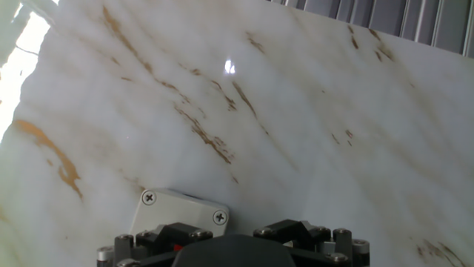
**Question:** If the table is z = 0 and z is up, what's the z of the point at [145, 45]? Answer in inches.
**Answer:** 0.0 in

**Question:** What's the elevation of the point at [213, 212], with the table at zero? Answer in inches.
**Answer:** 3.2 in

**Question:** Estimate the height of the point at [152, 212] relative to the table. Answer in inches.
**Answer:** 3.2 in

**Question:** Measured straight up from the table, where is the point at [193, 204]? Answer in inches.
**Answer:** 3.2 in

